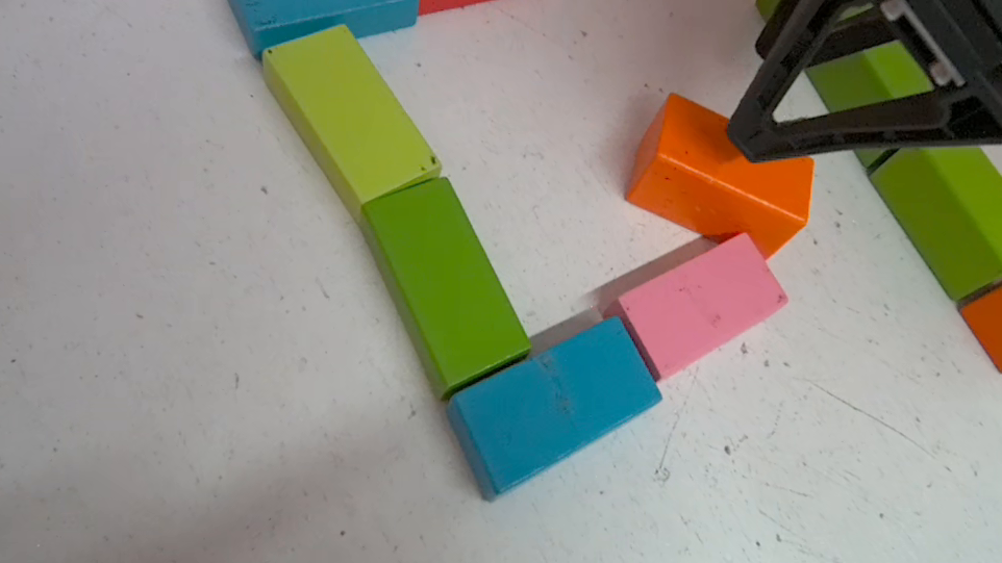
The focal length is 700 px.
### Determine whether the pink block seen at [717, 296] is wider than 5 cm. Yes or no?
no

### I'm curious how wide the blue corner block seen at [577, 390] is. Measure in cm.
Just about 2.8 cm.

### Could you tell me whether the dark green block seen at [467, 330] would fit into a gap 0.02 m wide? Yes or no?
no

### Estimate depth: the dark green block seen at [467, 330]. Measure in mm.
Roughly 207 mm from the viewpoint.

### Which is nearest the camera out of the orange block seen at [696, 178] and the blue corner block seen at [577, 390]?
The blue corner block is closer to the camera.

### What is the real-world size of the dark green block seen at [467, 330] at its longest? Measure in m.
About 0.060 m.

